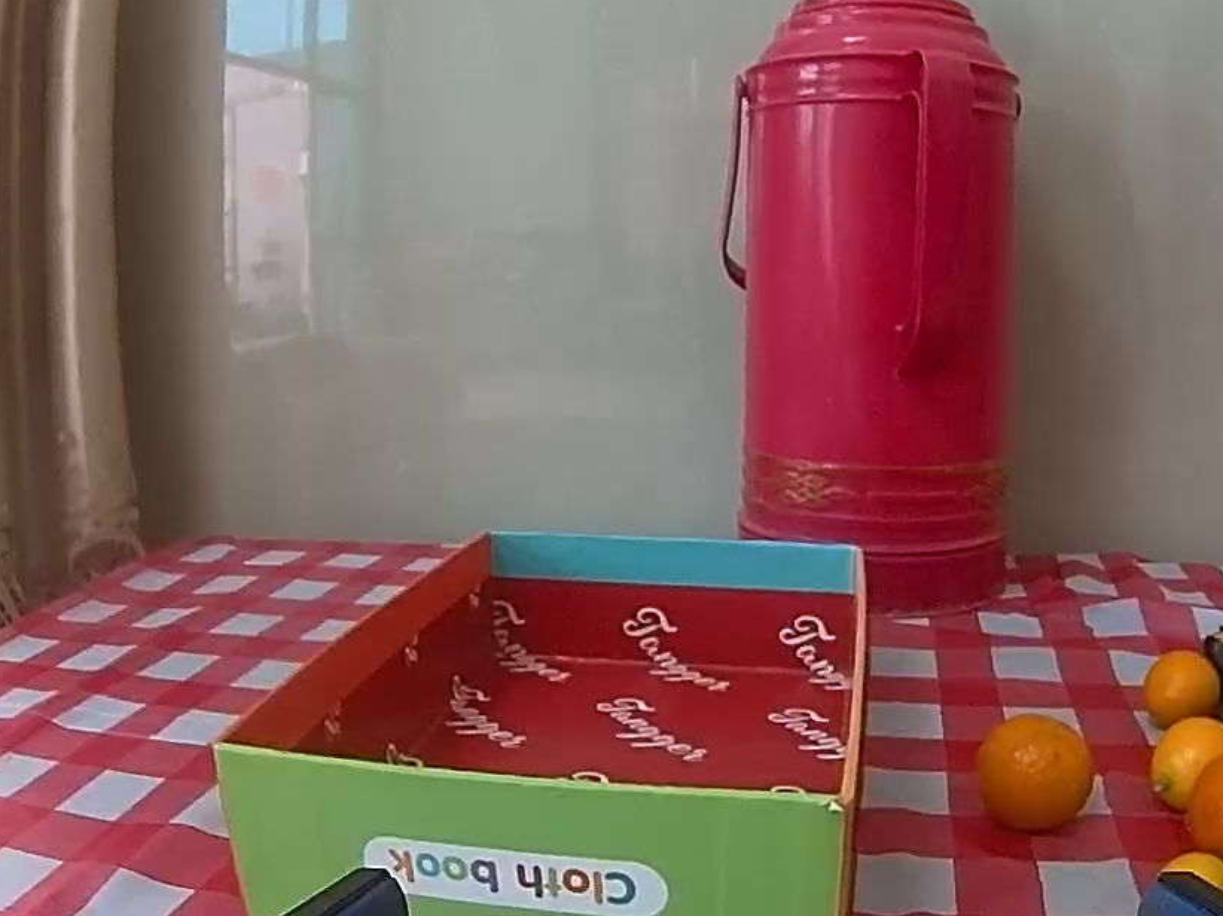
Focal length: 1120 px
Which object has the greater depth, the orange at pixel (1028,763) or the box? Tell me briefly.
The box.

For a two-finger grasp, how wide is the orange at pixel (1028,763), in cm? Tell me briefly.
About 3.6 centimetres, judging by the image.

